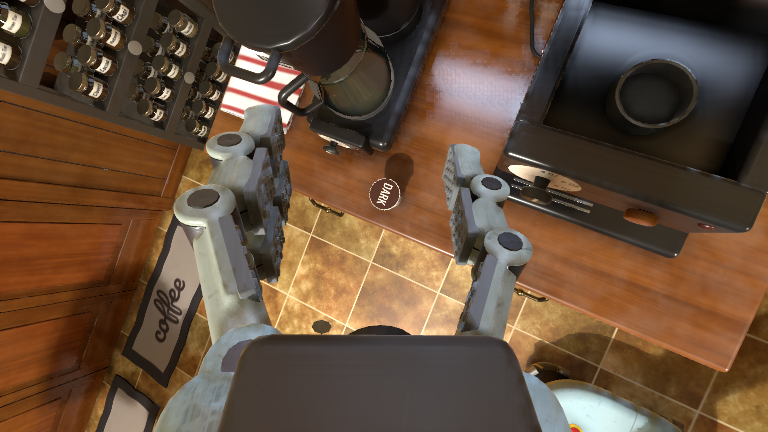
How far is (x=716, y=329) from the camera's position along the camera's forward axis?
0.43m

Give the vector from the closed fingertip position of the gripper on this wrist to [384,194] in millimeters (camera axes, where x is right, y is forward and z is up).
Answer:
(8, 363, 11)

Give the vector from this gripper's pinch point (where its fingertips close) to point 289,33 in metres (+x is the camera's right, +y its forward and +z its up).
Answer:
(-0.076, 0.142, 0.138)

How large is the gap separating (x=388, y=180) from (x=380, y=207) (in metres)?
0.04

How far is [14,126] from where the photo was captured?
1076 millimetres

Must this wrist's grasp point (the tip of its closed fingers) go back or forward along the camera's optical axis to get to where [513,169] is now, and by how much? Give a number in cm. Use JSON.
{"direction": "forward", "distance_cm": 14.5}

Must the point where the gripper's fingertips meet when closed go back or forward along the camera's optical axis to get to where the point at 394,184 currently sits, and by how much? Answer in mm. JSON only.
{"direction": "forward", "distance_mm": 360}

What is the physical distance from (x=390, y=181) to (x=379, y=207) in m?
0.04

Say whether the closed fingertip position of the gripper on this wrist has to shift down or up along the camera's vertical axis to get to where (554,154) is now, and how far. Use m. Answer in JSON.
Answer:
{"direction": "up", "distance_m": 0.024}

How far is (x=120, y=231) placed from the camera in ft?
5.10

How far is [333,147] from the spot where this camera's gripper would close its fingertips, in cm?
40.9

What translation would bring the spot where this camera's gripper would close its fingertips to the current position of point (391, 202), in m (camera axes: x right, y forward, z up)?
(0.019, 0.359, -0.002)

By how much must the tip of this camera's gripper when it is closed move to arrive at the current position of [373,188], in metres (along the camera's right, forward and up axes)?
(-0.009, 0.368, 0.021)

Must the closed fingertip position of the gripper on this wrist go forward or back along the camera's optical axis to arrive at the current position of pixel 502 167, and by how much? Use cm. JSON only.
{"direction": "forward", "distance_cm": 15.8}

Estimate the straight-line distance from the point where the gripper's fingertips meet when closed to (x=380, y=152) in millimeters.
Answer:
423

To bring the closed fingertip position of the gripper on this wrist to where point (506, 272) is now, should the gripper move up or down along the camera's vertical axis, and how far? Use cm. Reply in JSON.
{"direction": "down", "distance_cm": 4.0}

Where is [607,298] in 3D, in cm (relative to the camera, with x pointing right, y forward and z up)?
(31.9, 46.2, -11.8)

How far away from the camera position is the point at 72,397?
1642mm

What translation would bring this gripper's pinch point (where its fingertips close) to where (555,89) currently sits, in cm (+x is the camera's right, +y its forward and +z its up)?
(14.0, 10.7, 7.5)

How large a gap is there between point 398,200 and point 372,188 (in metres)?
0.05
